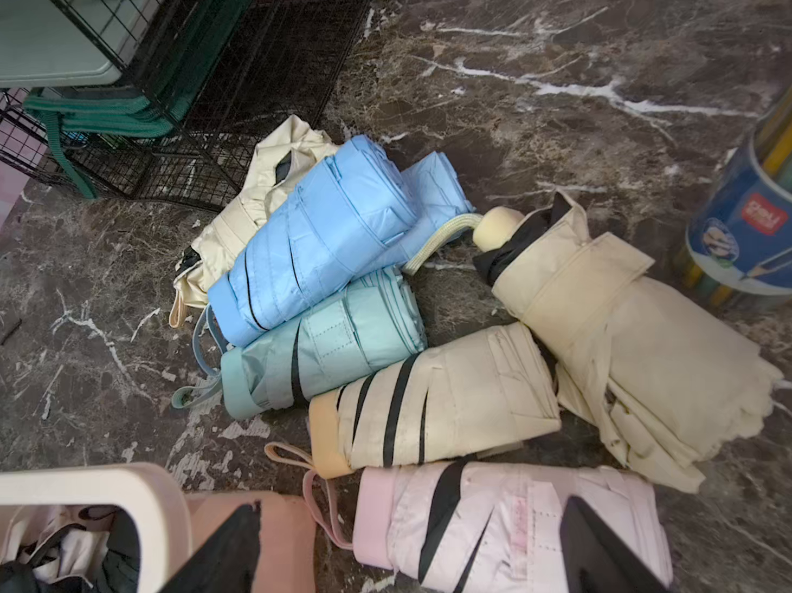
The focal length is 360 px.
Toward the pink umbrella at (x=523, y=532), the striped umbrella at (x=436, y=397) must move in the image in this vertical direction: down.
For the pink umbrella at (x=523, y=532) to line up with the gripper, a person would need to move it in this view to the left.
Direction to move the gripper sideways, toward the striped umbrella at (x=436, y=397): right.
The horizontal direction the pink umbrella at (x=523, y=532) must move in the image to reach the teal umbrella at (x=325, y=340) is left.
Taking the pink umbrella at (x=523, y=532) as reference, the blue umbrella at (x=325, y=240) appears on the left side in the photo.
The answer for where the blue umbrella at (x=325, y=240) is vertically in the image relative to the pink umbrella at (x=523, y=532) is up.
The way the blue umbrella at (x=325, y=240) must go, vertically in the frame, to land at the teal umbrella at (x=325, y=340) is down.
